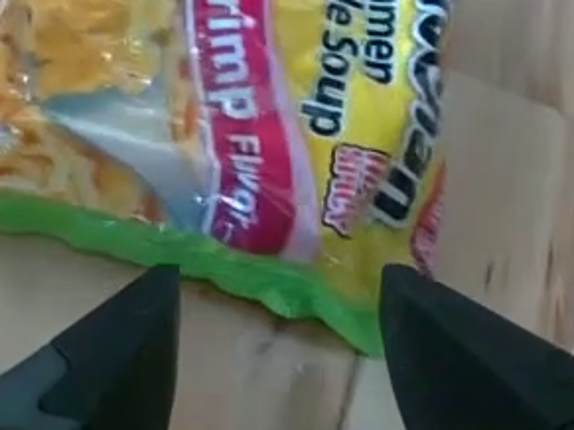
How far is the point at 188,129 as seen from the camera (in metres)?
0.118

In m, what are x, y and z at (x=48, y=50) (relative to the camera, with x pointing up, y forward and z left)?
(0.032, 0.118, 0.046)

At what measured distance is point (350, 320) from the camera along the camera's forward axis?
129 millimetres

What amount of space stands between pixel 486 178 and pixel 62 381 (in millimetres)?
127

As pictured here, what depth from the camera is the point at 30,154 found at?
11.3 cm

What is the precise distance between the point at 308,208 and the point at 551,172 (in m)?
0.082

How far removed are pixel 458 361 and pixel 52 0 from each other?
0.099 m

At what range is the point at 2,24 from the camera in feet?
0.389

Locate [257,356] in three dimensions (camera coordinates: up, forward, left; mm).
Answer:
(-29, 132, 6)

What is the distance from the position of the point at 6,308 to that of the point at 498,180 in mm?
119

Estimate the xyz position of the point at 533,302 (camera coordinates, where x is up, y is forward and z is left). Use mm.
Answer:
(-20, 151, -56)

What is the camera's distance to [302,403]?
0.426ft

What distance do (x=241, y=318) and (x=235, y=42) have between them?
0.187ft

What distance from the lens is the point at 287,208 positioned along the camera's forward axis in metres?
0.118

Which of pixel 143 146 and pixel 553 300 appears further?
pixel 553 300

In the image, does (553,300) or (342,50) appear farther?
(553,300)

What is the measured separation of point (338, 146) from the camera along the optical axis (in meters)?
0.123

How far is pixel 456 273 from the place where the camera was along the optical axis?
151mm

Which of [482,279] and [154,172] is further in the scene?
[482,279]

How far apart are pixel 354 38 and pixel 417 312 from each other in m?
0.067

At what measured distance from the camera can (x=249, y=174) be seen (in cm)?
11.8
